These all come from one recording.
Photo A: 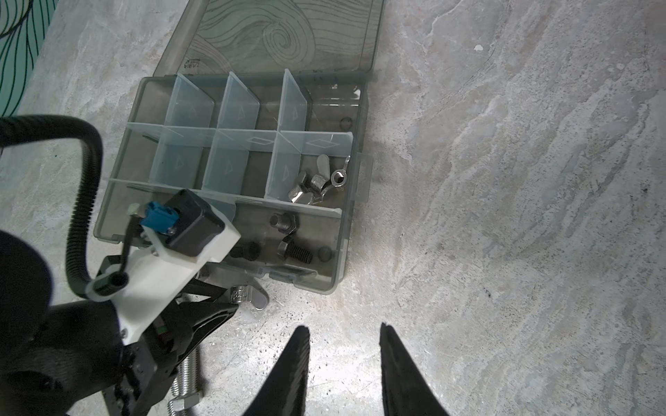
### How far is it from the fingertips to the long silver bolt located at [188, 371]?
25 cm.

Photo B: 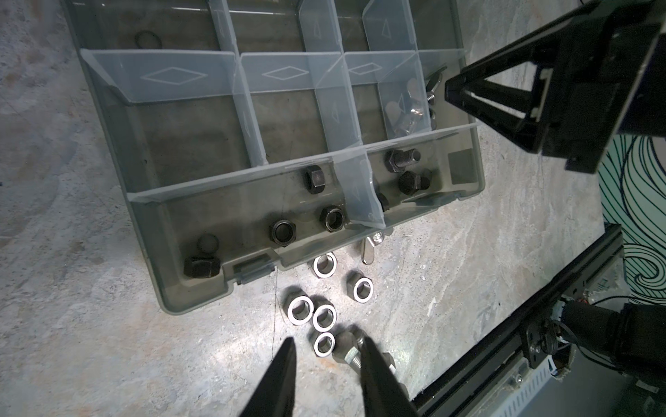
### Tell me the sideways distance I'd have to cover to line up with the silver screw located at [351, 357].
Right 2 cm.

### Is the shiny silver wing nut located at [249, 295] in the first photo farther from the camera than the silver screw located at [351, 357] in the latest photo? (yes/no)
Yes.

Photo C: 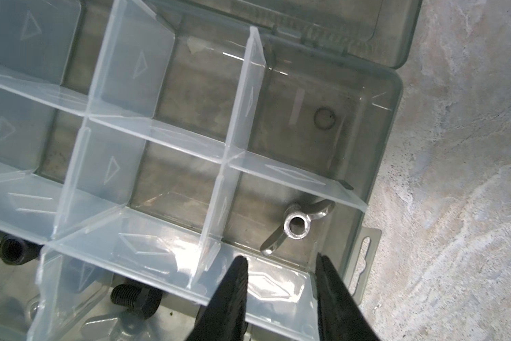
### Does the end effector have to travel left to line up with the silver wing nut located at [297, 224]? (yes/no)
No.

